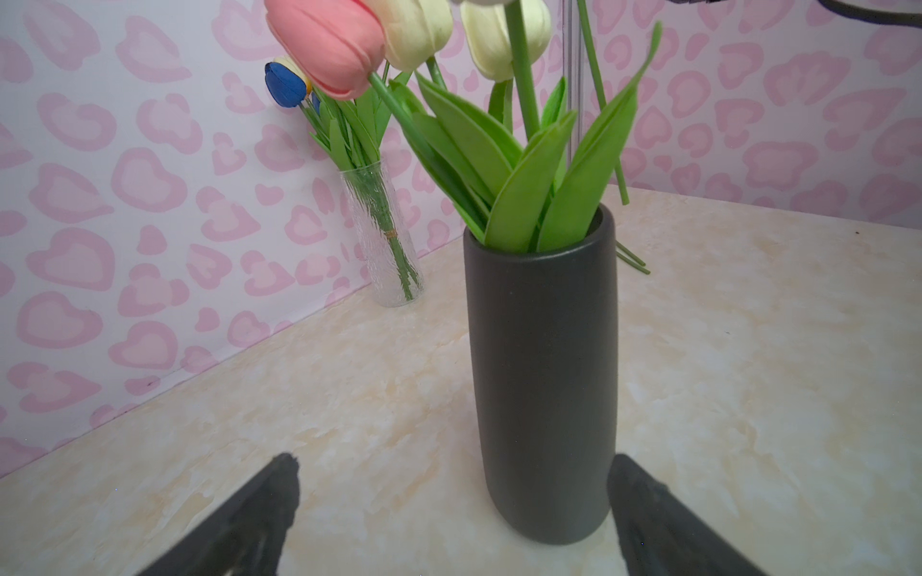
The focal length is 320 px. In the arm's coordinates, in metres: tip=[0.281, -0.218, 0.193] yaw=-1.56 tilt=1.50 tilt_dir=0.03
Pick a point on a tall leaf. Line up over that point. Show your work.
Tall leaf: at (516, 207)
Going straight down, the gripper lands: below the image
Gap right in the image: about 0.036 m
Gap up in the image: about 0.063 m
Image right, in the arm's axes = (cos(yaw), sin(yaw)) = (cos(-1.56), sin(-1.56)) = (0.011, -1.000)
Image up, in the arm's axes = (-sin(yaw), cos(yaw)) = (1.000, 0.011)
Move = gap right * image right + gap up * image up = 0.036 * (0.011, -1.000) + 0.063 * (1.000, 0.011) = (0.063, -0.035) m
Target = tip + move = (0.281, -0.218) + (0.063, -0.035) = (0.344, -0.253) m
Distance to move = sqrt(0.063^2 + (-0.035)^2) = 0.072 m
Lined up before the move (within 0.02 m)? 0.072 >= 0.02, so no
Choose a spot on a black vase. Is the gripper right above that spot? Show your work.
Black vase: at (542, 301)
Going straight down, the gripper lands: below the image
Gap right in the image: about 0.043 m
Gap up in the image: about 0.057 m
Image right, in the arm's axes = (cos(yaw), sin(yaw)) = (cos(-1.56), sin(-1.56)) = (0.011, -1.000)
Image up, in the arm's axes = (-sin(yaw), cos(yaw)) = (1.000, 0.011)
Move = gap right * image right + gap up * image up = 0.043 * (0.011, -1.000) + 0.057 * (1.000, 0.011) = (0.057, -0.042) m
Target = tip + move = (0.281, -0.218) + (0.057, -0.042) = (0.338, -0.260) m
Distance to move = sqrt(0.057^2 + (-0.042)^2) = 0.071 m
Lined up (within 0.02 m)? 0.071 >= 0.02, so no
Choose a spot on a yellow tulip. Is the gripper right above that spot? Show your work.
Yellow tulip: at (418, 22)
Going straight down, the gripper lands: below the image
Gap right in the image: about 0.010 m
Gap up in the image: about 0.116 m
Image right, in the arm's axes = (cos(yaw), sin(yaw)) = (cos(-1.56), sin(-1.56)) = (0.011, -1.000)
Image up, in the arm's axes = (-sin(yaw), cos(yaw)) = (1.000, 0.011)
Move = gap right * image right + gap up * image up = 0.010 * (0.011, -1.000) + 0.116 * (1.000, 0.011) = (0.116, -0.009) m
Target = tip + move = (0.281, -0.218) + (0.116, -0.009) = (0.397, -0.227) m
Distance to move = sqrt(0.116^2 + (-0.009)^2) = 0.116 m
Lined up (within 0.02 m)? 0.116 >= 0.02, so no
